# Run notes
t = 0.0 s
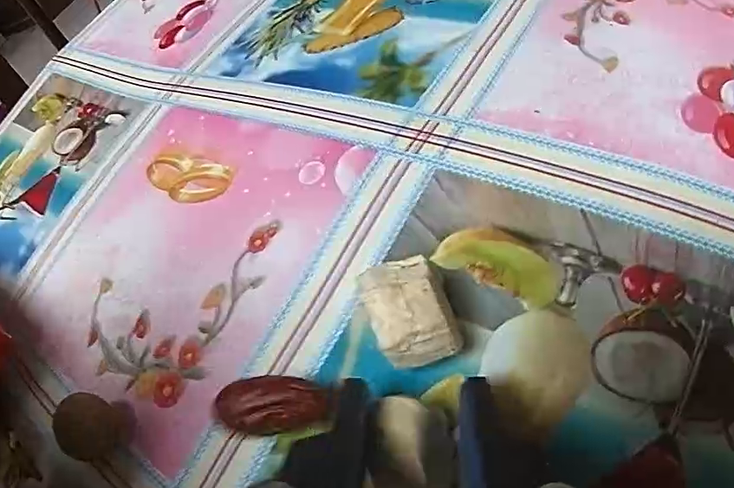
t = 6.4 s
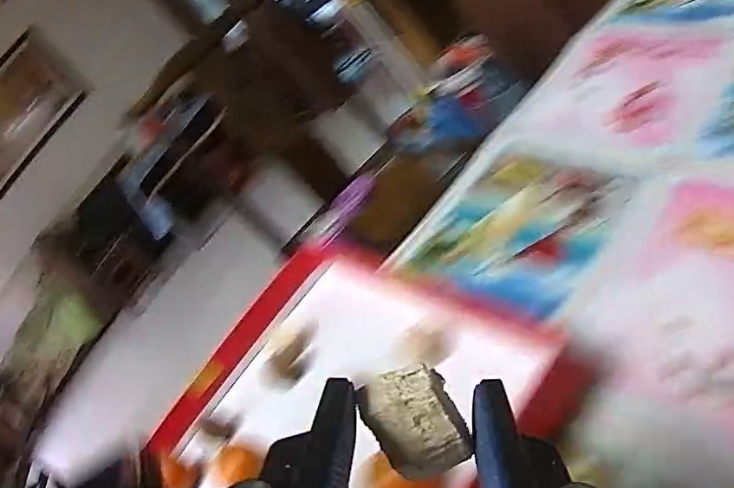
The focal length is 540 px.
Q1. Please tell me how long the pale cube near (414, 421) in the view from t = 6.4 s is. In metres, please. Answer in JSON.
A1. {"answer_m": 0.027}

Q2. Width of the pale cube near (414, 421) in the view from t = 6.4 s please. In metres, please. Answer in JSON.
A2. {"answer_m": 0.019}

